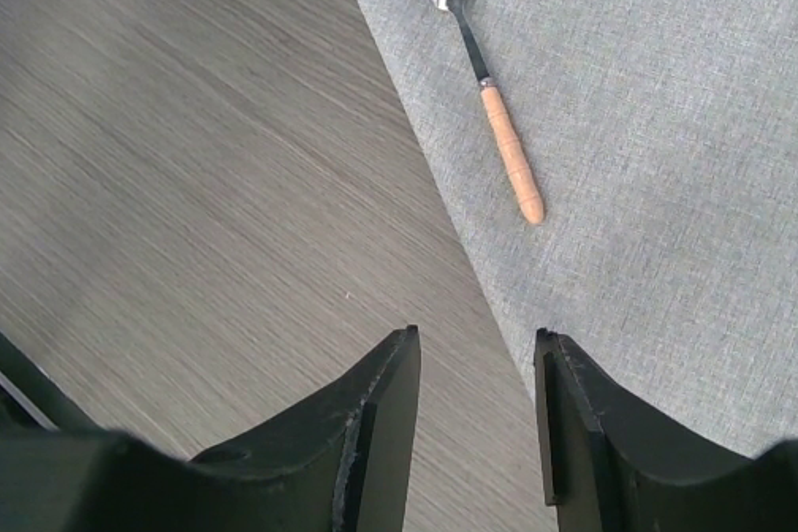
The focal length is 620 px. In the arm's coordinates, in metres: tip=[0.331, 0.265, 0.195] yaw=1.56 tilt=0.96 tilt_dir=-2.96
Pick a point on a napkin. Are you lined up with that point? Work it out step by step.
Napkin: pixel (694, 132)
Spot straight below the gripper: (573, 327)
Error right in the picture ~ 0.060 m
Error up in the picture ~ 0.097 m
Picture right, in the arm's axes = (cos(yaw), sin(yaw)) = (cos(1.56), sin(1.56)) = (0.011, 1.000)
Picture up, in the arm's axes = (-sin(yaw), cos(yaw)) = (-1.000, 0.011)
Move = error right * picture right + error up * picture up = 0.060 * (0.011, 1.000) + 0.097 * (-1.000, 0.011) = (-0.096, 0.061) m
Target = tip + move = (0.331, 0.265) + (-0.096, 0.061) = (0.235, 0.326) m
Distance to move = sqrt((-0.096)**2 + 0.061**2) = 0.114 m
Lined up (within 0.02 m)? 0.114 >= 0.02, so no
